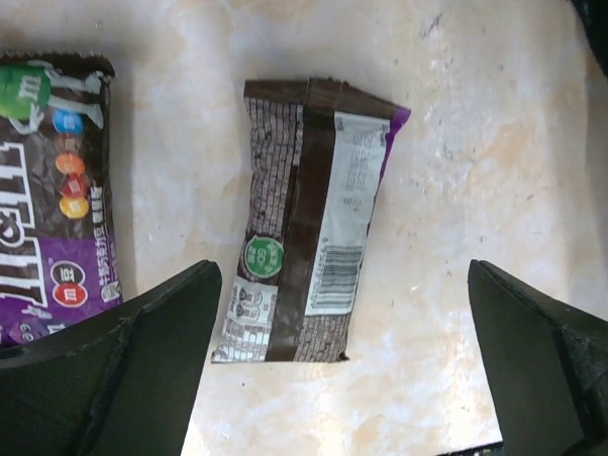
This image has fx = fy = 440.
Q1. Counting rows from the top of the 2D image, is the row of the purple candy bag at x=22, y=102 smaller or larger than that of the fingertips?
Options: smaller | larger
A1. smaller

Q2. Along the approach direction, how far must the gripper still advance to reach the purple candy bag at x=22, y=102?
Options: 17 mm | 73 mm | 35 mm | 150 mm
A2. 35 mm

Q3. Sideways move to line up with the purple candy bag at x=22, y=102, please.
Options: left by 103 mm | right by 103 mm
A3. left by 103 mm

